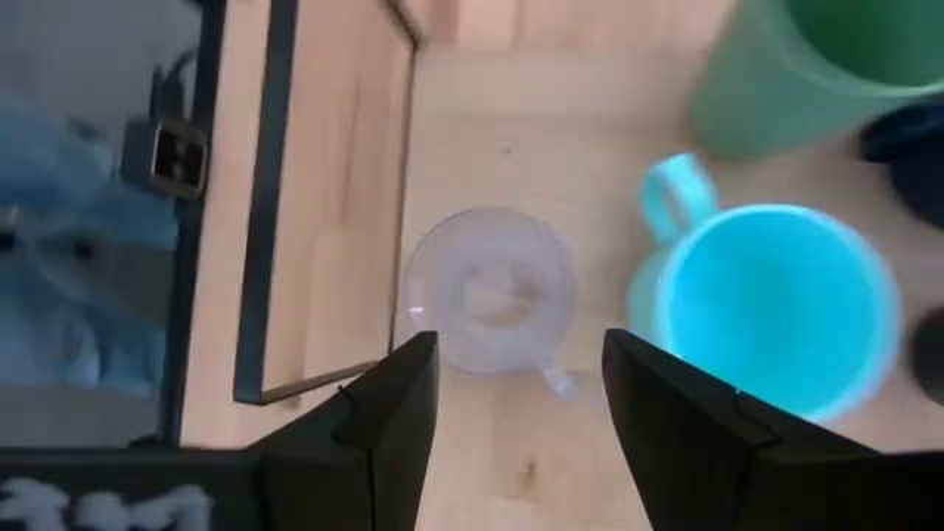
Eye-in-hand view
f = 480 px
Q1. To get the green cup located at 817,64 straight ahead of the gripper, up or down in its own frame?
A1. up

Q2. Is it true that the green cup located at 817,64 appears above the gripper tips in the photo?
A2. yes

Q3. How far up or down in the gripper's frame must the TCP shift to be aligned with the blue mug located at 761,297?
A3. 46 mm down

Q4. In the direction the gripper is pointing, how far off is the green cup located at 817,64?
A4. 76 mm

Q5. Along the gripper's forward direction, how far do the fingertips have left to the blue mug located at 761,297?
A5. 131 mm

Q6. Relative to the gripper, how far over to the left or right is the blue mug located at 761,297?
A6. 140 mm to the right

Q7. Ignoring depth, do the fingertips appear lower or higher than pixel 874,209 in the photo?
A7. lower

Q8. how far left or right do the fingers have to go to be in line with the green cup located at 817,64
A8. 105 mm to the right

